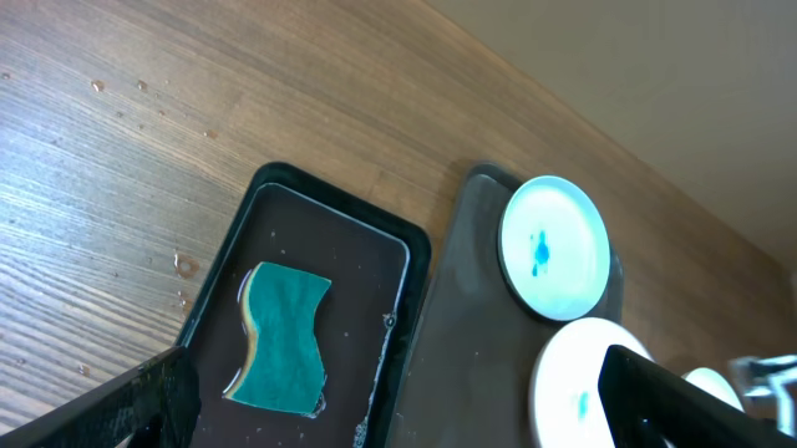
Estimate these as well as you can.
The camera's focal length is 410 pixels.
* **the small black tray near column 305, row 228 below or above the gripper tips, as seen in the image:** Above
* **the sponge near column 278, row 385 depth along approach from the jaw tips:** 160 mm
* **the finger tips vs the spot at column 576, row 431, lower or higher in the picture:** Higher
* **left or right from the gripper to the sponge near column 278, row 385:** Left
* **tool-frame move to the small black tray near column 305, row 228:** Left by 91 mm, then down by 104 mm, then forward by 281 mm
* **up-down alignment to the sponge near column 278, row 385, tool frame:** Down by 183 mm
